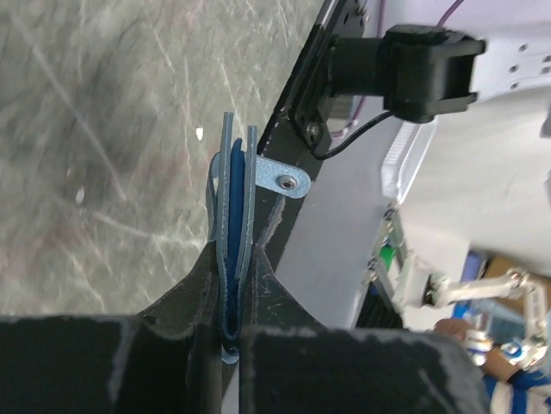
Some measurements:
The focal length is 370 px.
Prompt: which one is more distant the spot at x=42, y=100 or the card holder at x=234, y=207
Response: The spot at x=42, y=100.

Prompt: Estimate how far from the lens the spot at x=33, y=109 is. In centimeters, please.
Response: About 18.2cm.

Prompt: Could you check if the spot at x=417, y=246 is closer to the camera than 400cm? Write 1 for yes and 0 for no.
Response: 1

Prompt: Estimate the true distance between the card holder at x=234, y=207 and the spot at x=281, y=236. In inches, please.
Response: About 12.3in.

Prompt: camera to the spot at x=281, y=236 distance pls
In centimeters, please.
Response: About 42.9cm.

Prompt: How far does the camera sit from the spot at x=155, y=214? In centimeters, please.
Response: About 26.6cm.

